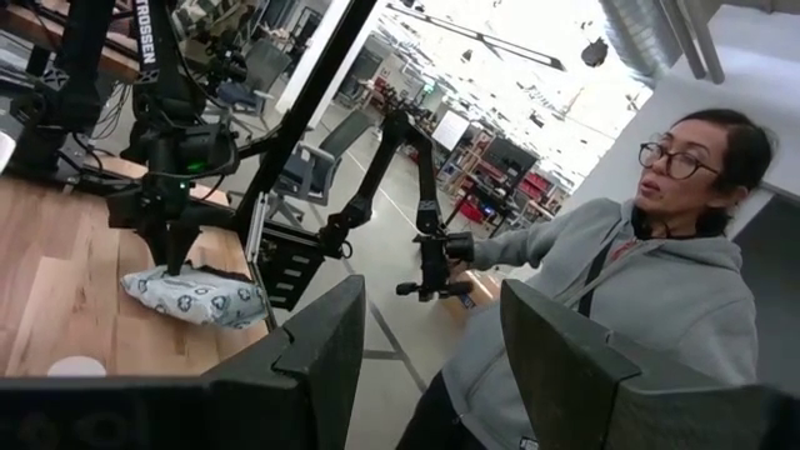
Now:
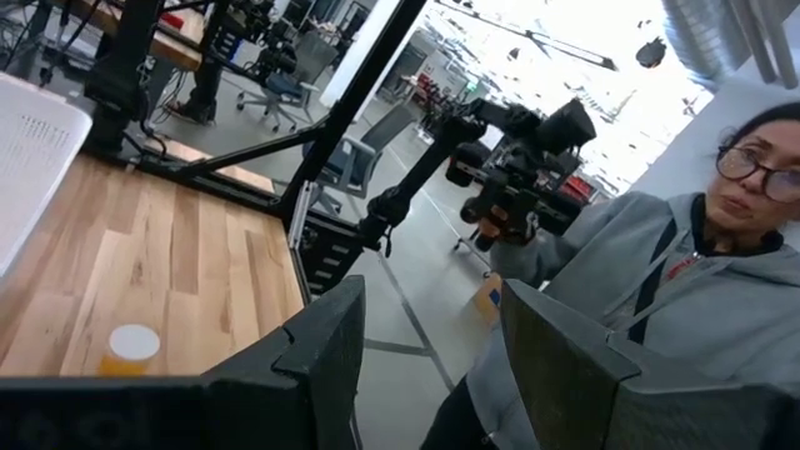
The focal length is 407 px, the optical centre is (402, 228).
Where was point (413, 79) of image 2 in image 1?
[369, 83]
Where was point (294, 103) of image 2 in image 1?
[249, 112]
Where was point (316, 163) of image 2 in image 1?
[271, 173]
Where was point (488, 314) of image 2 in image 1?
[458, 315]
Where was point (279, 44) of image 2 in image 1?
[228, 53]
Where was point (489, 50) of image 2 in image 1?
[443, 53]
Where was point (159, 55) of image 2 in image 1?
[101, 68]
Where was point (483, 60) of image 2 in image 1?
[437, 63]
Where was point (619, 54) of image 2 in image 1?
[565, 54]
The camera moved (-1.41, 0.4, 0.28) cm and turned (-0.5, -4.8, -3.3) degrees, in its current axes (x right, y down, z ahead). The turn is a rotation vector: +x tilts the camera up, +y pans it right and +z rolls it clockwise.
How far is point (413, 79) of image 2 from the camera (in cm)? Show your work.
In image 1: (369, 83)
Lens distortion: small
Without the rotation = (369, 83) rotated by (0.5, 4.8, 3.3) degrees = (412, 79)
Parallax in x = 412 - 413 = -1 px, too small to triangulate
Depth ≈ 508.8 cm
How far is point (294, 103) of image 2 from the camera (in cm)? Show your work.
In image 1: (249, 112)
Lens distortion: small
Without the rotation = (249, 112) rotated by (0.5, 4.8, 3.3) degrees = (293, 104)
Parallax in x = 293 - 294 = -1 px, too small to triangulate
Depth ≈ 395.8 cm
